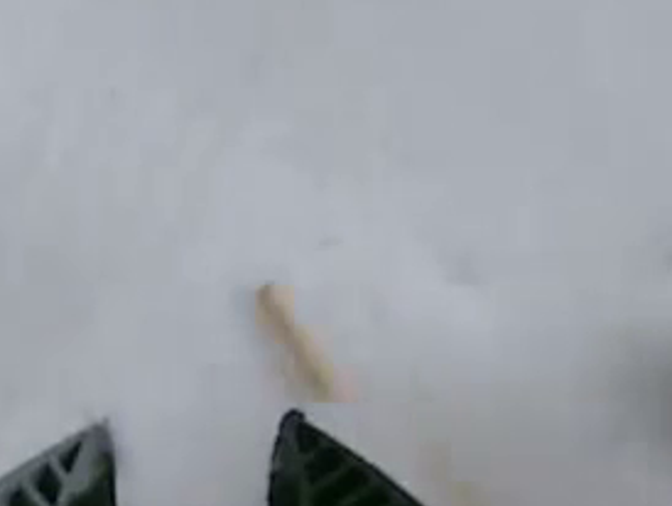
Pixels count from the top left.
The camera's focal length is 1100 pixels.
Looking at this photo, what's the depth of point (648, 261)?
It's 8.5in away.
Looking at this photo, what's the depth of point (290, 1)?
It's 8.6in away.
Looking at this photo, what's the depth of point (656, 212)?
It's 8.6in away.
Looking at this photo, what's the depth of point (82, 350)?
It's 7.6in away.
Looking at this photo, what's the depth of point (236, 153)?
It's 8.2in away.
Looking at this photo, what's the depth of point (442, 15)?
It's 8.8in away.
